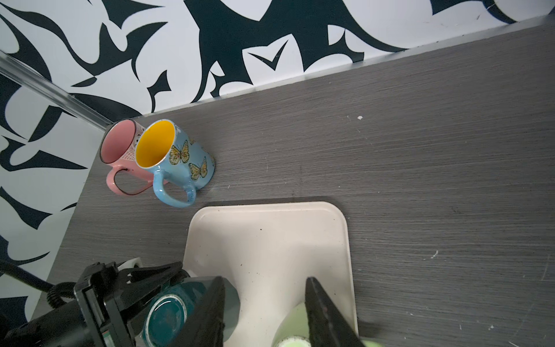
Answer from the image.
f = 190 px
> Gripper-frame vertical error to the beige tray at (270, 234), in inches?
down: 5.2 in
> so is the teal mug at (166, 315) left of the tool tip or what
yes
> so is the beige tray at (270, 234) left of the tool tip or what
no
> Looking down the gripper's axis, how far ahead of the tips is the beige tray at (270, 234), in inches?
about 7.0 in
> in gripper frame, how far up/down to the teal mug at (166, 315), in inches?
down: 5.3 in
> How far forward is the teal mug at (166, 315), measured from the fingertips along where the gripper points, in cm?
about 6.4 cm
